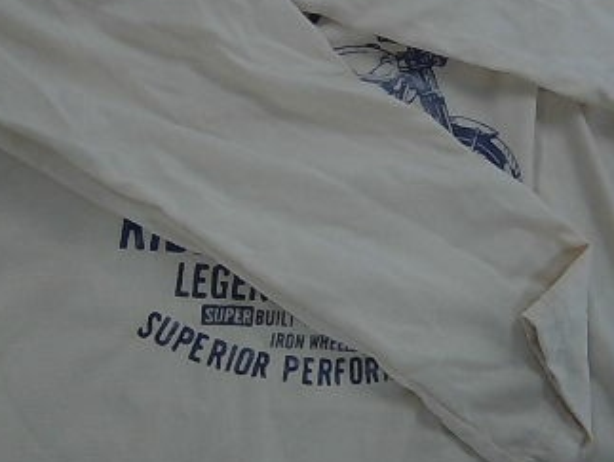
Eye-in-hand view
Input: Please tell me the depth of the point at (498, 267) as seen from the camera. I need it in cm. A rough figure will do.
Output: 37 centimeters.
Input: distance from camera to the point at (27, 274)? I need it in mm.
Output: 314 millimeters.
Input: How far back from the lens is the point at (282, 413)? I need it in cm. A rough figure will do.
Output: 33 centimeters.
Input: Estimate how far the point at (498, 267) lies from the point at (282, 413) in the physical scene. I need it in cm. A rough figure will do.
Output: 11 centimeters.
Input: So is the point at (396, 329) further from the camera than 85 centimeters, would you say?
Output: No.
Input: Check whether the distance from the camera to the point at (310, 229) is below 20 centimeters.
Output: No.
